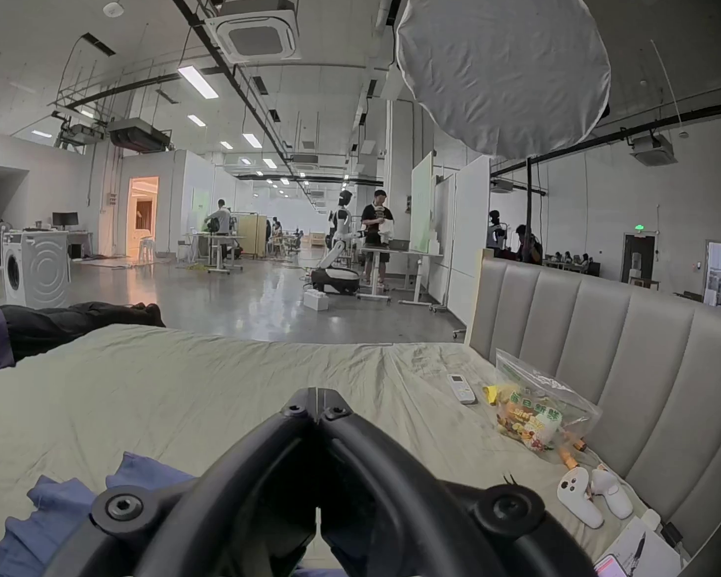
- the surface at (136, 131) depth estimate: 4.28 m
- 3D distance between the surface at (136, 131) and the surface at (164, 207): 2.12 m
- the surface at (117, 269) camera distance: 4.24 m
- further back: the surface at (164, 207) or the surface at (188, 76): the surface at (164, 207)
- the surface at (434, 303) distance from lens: 4.00 m
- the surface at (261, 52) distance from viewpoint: 2.55 m
